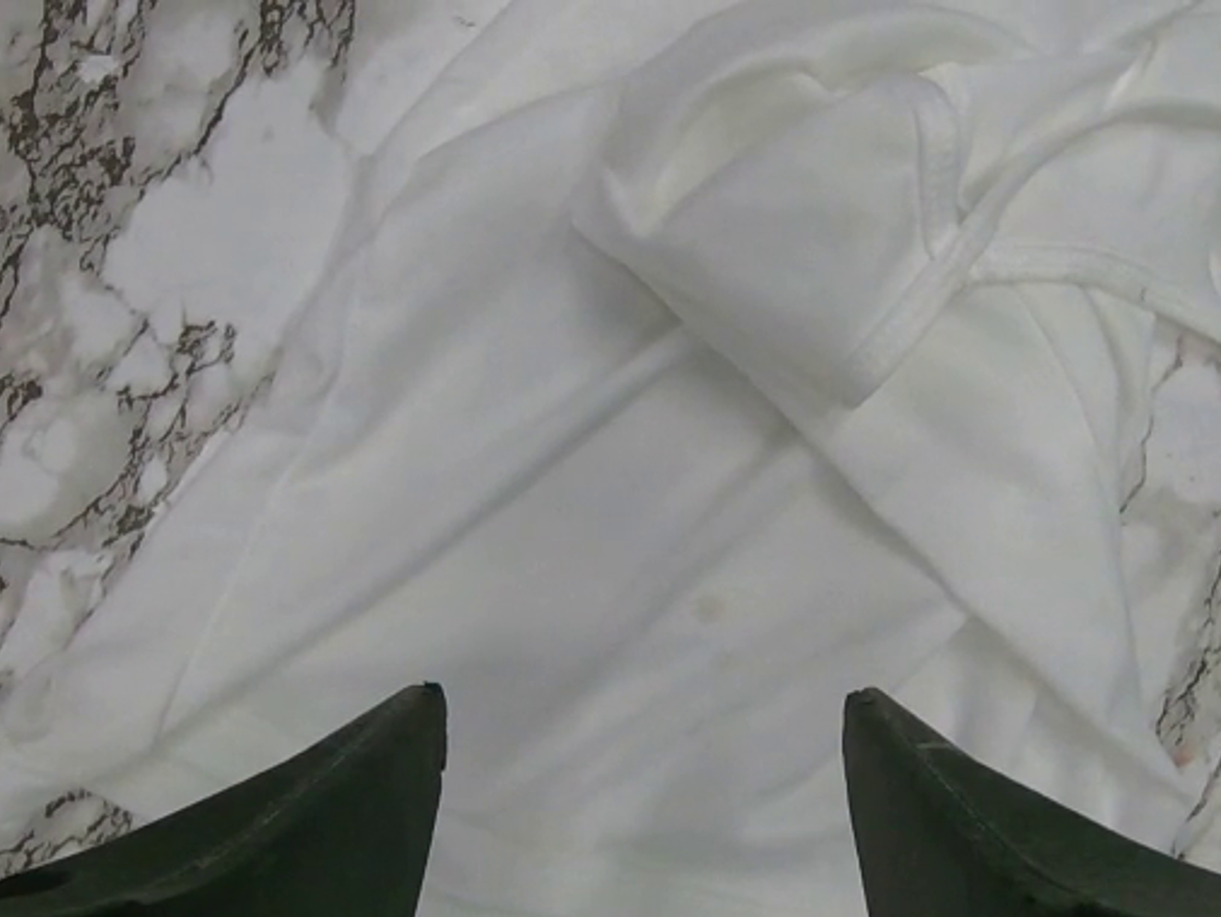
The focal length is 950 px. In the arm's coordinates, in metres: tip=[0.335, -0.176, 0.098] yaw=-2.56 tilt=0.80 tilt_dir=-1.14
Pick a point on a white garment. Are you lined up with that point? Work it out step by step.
White garment: pixel (705, 404)
Spot straight below the gripper: (604, 641)
Gap right in the picture: about 0.025 m
Gap up in the picture: about 0.056 m
Picture right, in the arm's axes = (cos(yaw), sin(yaw)) = (cos(-2.56), sin(-2.56)) = (-0.836, -0.549)
Picture up, in the arm's axes = (-sin(yaw), cos(yaw)) = (0.549, -0.836)
Move = gap right * picture right + gap up * picture up = 0.025 * (-0.836, -0.549) + 0.056 * (0.549, -0.836) = (0.010, -0.061) m
Goal = tip + move = (0.335, -0.176) + (0.010, -0.061) = (0.345, -0.237) m
Length of the move = sqrt(0.010^2 + (-0.061)^2) = 0.062 m
Lined up (within 0.02 m)? 0.062 >= 0.02, so no
